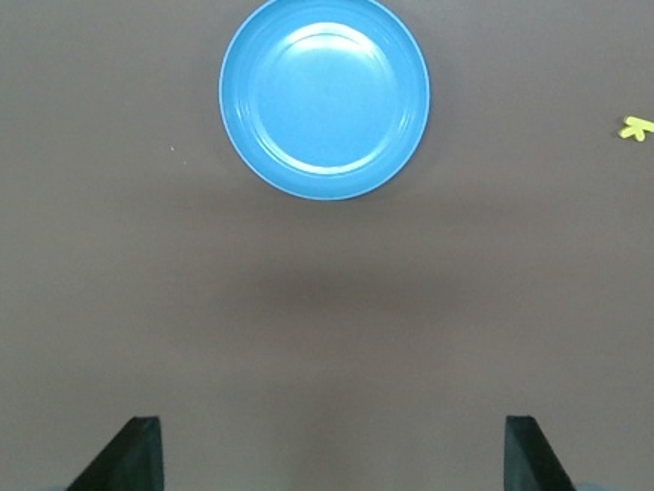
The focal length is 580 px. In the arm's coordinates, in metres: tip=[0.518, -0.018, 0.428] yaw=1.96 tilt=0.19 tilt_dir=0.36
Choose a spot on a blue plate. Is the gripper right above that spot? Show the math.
Blue plate: at (324, 90)
Where the gripper would land: (363, 154)
Gap right in the image ≈ -0.036 m
Gap up in the image ≈ 0.062 m
Image right, in the arm's axes = (cos(yaw), sin(yaw)) = (cos(1.96), sin(1.96)) = (-0.379, 0.925)
Image up, in the arm's axes = (-sin(yaw), cos(yaw)) = (-0.925, -0.379)
Move = gap right × image right + gap up × image up = -0.036 × (-0.379, 0.925) + 0.062 × (-0.925, -0.379) = (-0.044, -0.057) m
New position = tip + move = (0.518, -0.018) + (-0.044, -0.057) = (0.474, -0.075) m
Length of the move = √((-0.044)² + (-0.057)²) = 0.072 m
Lined up (within 0.02 m)? 0.072 ≥ 0.02, so no
